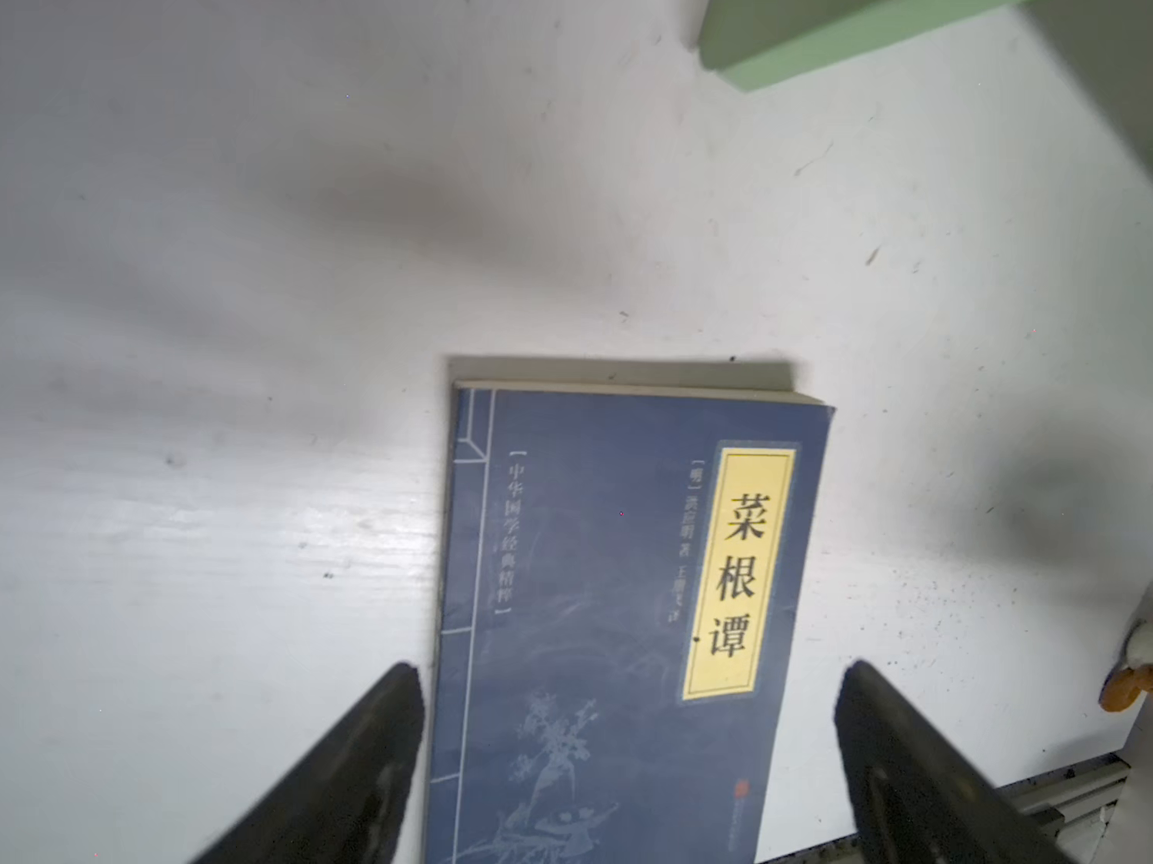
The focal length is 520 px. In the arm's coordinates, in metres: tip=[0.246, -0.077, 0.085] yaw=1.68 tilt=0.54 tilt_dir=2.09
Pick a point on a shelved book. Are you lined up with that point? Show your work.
Shelved book: pixel (632, 500)
Spot straight below the gripper: (510, 524)
Gap right in the picture ≈ 0.039 m
Gap up in the picture ≈ 0.000 m
Picture right, in the arm's axes = (cos(yaw), sin(yaw)) = (cos(1.68), sin(1.68)) = (-0.109, 0.994)
Picture up, in the arm's axes = (-sin(yaw), cos(yaw)) = (-0.994, -0.109)
Move = gap right × picture right + gap up × picture up = 0.039 × (-0.109, 0.994) + 0.000 × (-0.994, -0.109) = (-0.004, 0.039) m
Target = tip + move = (0.246, -0.077) + (-0.004, 0.039) = (0.242, -0.038) m
Length of the move = √((-0.004)² + 0.039²) = 0.039 m
Lined up (within 0.02 m)? 0.039 ≥ 0.02, so no
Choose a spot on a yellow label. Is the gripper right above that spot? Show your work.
Yellow label: pixel (755, 471)
Spot straight below the gripper: (510, 524)
Gap right in the picture ≈ 0.085 m
Gap up in the picture ≈ 0.002 m
Picture right, in the arm's axes = (cos(yaw), sin(yaw)) = (cos(1.68), sin(1.68)) = (-0.109, 0.994)
Picture up, in the arm's axes = (-sin(yaw), cos(yaw)) = (-0.994, -0.109)
Move = gap right × picture right + gap up × picture up = 0.085 × (-0.109, 0.994) + 0.002 × (-0.994, -0.109) = (-0.011, 0.084) m
Target = tip + move = (0.246, -0.077) + (-0.011, 0.084) = (0.235, 0.007) m
Length of the move = √((-0.011)² + 0.084²) = 0.085 m
Lined up (within 0.02 m)? 0.085 ≥ 0.02, so no
